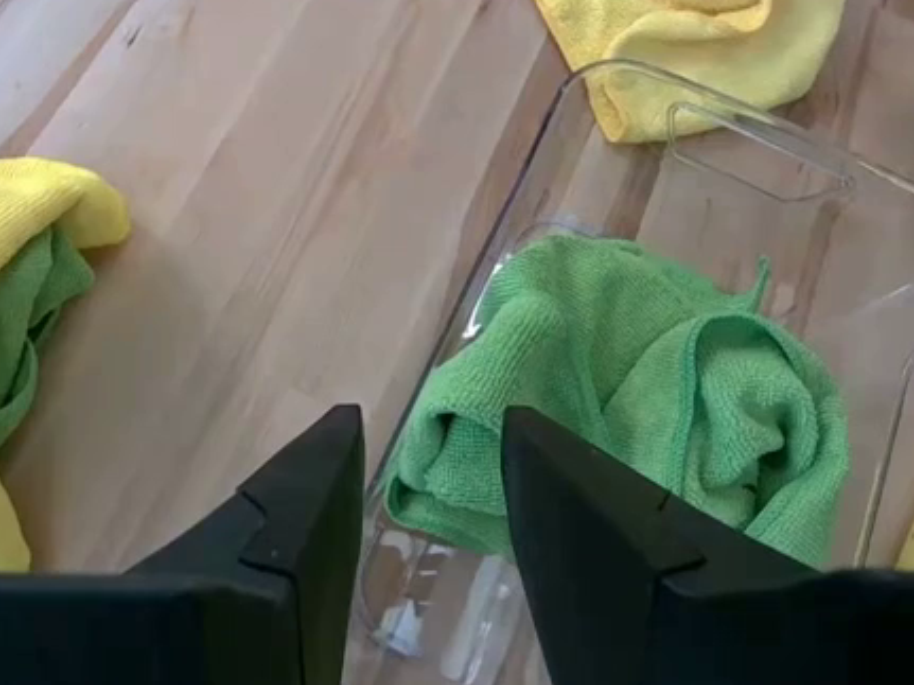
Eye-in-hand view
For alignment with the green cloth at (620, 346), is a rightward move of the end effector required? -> Yes.
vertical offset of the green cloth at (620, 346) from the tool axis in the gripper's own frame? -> 0.049 m down.
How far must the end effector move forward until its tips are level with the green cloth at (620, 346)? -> Approximately 0.161 m.
